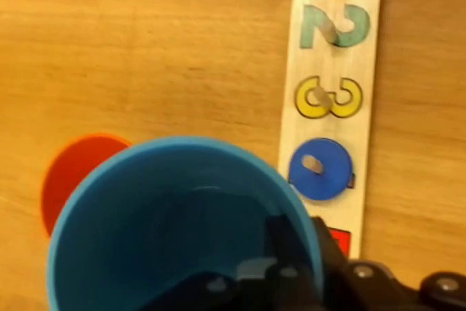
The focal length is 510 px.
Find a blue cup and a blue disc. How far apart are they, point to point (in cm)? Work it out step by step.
Blue cup: at (164, 212), depth ≈ 20.3 cm
Blue disc: at (322, 186), depth ≈ 30.7 cm
Gap across the image ≈ 8.7 cm
Depth gap = 30.7 - 20.3 = 10.4 cm
Total distance = √(gap across the image² + depth gap²) = √(8.7² + 10.4²) = 13.6 cm
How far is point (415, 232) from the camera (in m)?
0.30
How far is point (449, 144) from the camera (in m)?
0.30
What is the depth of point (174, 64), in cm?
36.6
